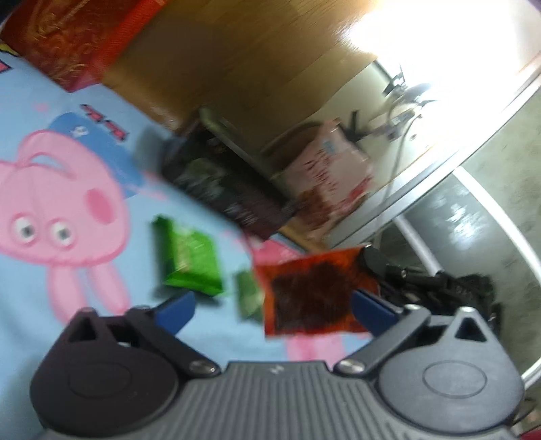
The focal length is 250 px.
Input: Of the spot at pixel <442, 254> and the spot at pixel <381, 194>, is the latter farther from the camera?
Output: Yes.
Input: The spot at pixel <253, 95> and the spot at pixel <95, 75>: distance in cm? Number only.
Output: 28.7
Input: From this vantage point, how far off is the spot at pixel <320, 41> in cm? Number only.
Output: 36.6
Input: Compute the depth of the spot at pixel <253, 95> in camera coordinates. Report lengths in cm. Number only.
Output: 42.2
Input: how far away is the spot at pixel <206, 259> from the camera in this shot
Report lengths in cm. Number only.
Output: 21.5
